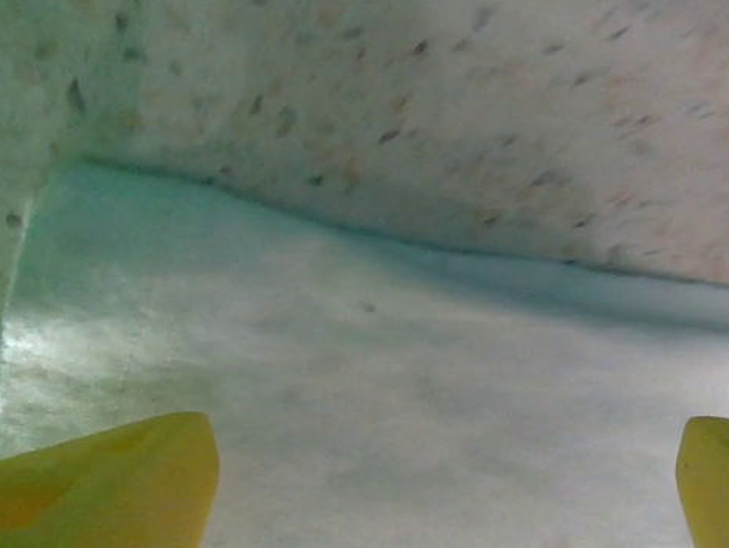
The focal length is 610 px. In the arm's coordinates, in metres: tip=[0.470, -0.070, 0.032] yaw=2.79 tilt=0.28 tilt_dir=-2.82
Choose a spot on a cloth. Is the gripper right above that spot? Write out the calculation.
Cloth: at (407, 396)
Where the gripper would land: (424, 385)
Offset right in the picture ≈ -0.004 m
Offset up in the picture ≈ -0.001 m
Picture right, in the arm's axes = (cos(yaw), sin(yaw)) = (cos(2.79), sin(2.79)) = (-0.939, 0.344)
Picture up, in the arm's axes = (-sin(yaw), cos(yaw)) = (-0.344, -0.939)
Move = offset right × picture right + offset up × picture up = -0.004 × (-0.939, 0.344) + (-0.001) × (-0.344, -0.939) = (0.004, 0.000) m
Target = tip + move = (0.470, -0.070) + (0.004, 0.000) = (0.474, -0.070) m
Distance to move = √(0.004² + 0.000²) = 0.004 m
Lined up (within 0.02 m)? 0.004 < 0.02, so yes
